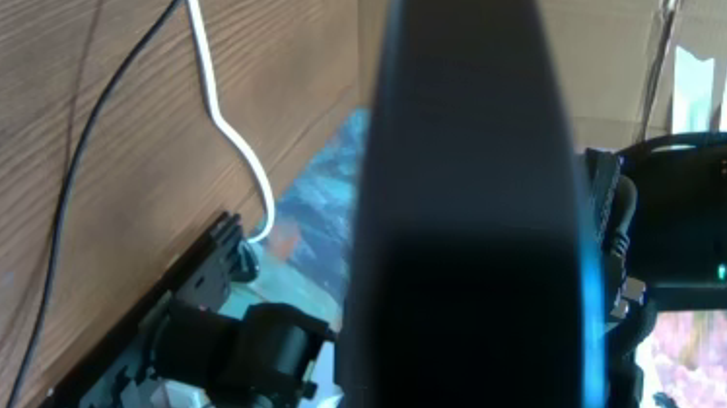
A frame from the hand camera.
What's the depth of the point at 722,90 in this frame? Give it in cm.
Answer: 82.1 cm.
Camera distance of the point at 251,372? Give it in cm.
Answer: 49.7 cm.
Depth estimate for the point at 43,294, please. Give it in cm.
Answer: 47.1 cm.
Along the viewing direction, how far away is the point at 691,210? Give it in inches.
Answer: 9.1 in.
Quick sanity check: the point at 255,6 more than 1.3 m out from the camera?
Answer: No.
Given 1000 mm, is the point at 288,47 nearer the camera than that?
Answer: Yes.
